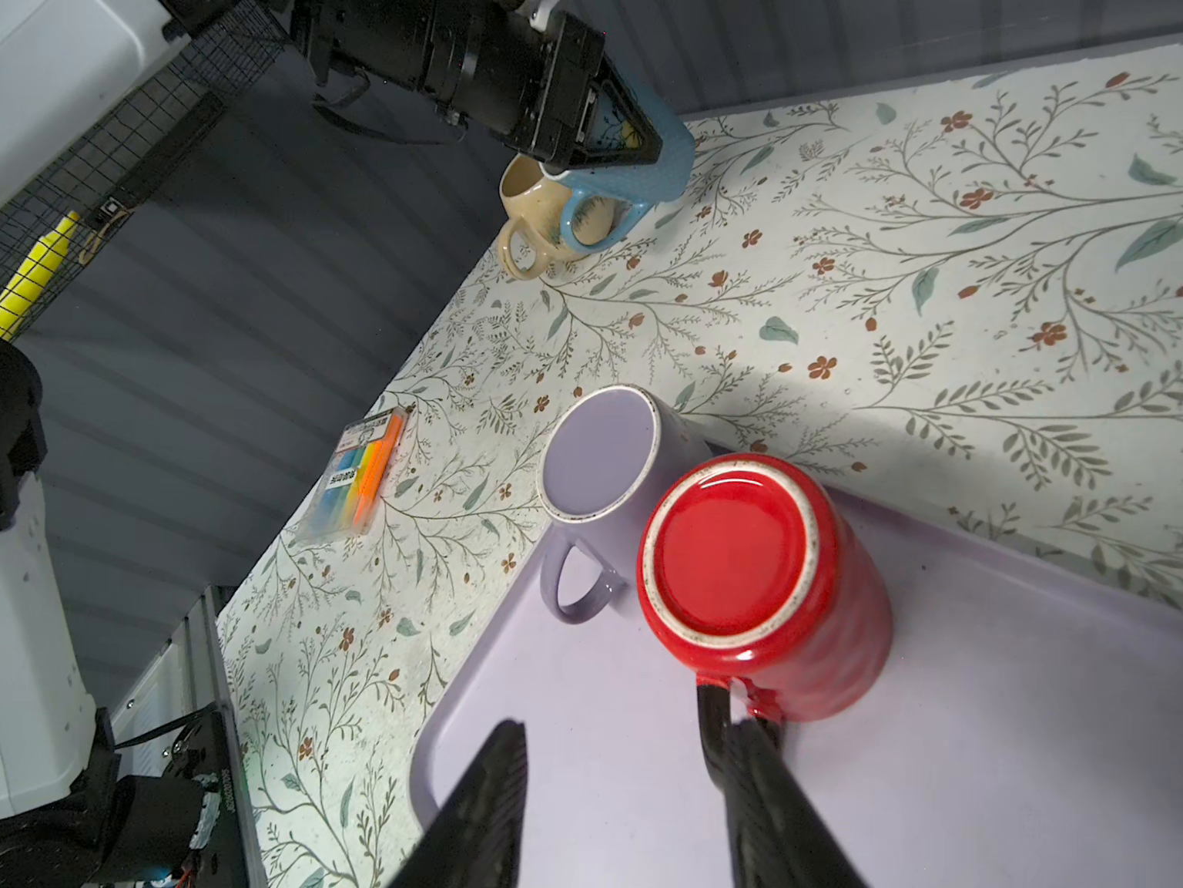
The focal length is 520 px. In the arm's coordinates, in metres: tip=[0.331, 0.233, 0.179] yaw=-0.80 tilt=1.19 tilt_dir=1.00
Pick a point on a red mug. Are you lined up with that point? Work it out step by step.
Red mug: at (763, 599)
Spot straight below the gripper: (828, 816)
Offset right in the picture ≈ 0.010 m, ignoring height (the point only appears left of the landing spot because of the viewpoint)
Offset up in the picture ≈ 0.053 m
Picture right, in the arm's axes = (cos(yaw), sin(yaw)) = (cos(-0.80), sin(-0.80)) = (0.697, -0.717)
Picture up, in the arm's axes = (-sin(yaw), cos(yaw)) = (0.717, 0.697)
Move = offset right × picture right + offset up × picture up = 0.010 × (0.697, -0.717) + 0.053 × (0.717, 0.697) = (0.045, 0.030) m
Goal = tip + move = (0.331, 0.233) + (0.045, 0.030) = (0.376, 0.263) m
Length of the move = √(0.045² + 0.030²) = 0.054 m
Lined up (within 0.02 m)? 0.054 ≥ 0.02, so no
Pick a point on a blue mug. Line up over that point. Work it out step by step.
Blue mug: at (645, 184)
Spot straight below the gripper: (828, 816)
Offset right in the picture ≈ -0.026 m
Offset up in the picture ≈ 0.364 m
Picture right, in the arm's axes = (cos(yaw), sin(yaw)) = (cos(-0.80), sin(-0.80)) = (0.697, -0.717)
Picture up, in the arm's axes = (-sin(yaw), cos(yaw)) = (0.717, 0.697)
Move = offset right × picture right + offset up × picture up = -0.026 × (0.697, -0.717) + 0.364 × (0.717, 0.697) = (0.243, 0.272) m
Goal = tip + move = (0.331, 0.233) + (0.243, 0.272) = (0.574, 0.505) m
Length of the move = √(0.243² + 0.272²) = 0.365 m
Lined up before the move (within 0.02 m)? 0.365 ≥ 0.02, so no
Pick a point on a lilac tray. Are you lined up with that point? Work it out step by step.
Lilac tray: at (1081, 762)
Spot straight below the gripper: (828, 816)
Offset right in the picture ≈ 0.089 m
Offset up in the picture ≈ 0.010 m
Picture right, in the arm's axes = (cos(yaw), sin(yaw)) = (cos(-0.80), sin(-0.80)) = (0.697, -0.717)
Picture up, in the arm's axes = (-sin(yaw), cos(yaw)) = (0.717, 0.697)
Move = offset right × picture right + offset up × picture up = 0.089 × (0.697, -0.717) + 0.010 × (0.717, 0.697) = (0.069, -0.057) m
Goal = tip + move = (0.331, 0.233) + (0.069, -0.057) = (0.400, 0.176) m
Length of the move = √(0.069² + (-0.057)²) = 0.089 m
Lined up (within 0.02 m)? 0.089 ≥ 0.02, so no
